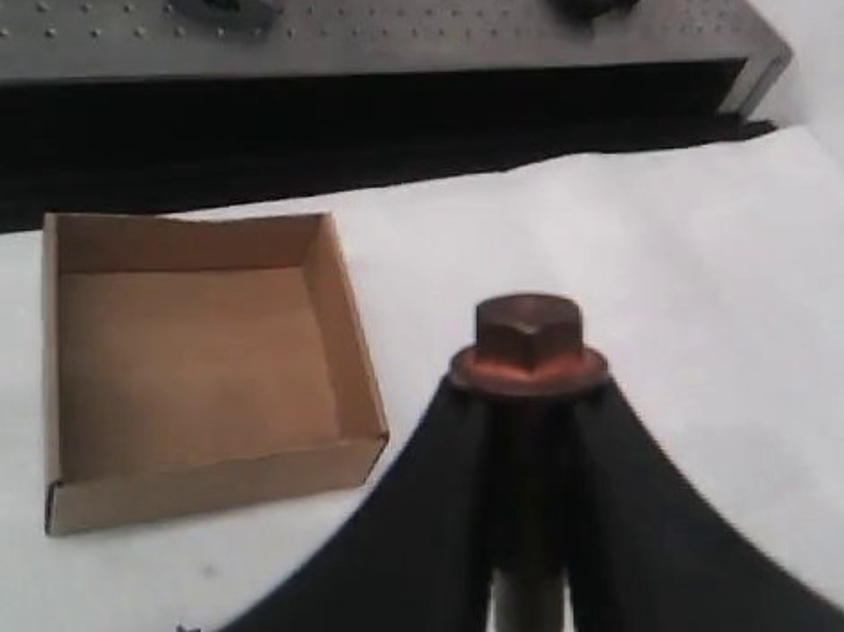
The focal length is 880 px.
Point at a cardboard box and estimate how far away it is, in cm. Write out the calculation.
Position in the image: (212, 385)
Opposite edges: (214, 223), (217, 509)
Size in the image = √((217 − 214)² + (509 − 223)²) = 286 px
True size ≈ 15.5 cm
Depth = focal length × true size / size in the image = 880 × 15.5 / 286 = 47.7 cm
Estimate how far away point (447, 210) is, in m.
0.643
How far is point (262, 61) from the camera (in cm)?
58.4
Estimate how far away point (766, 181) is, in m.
0.833
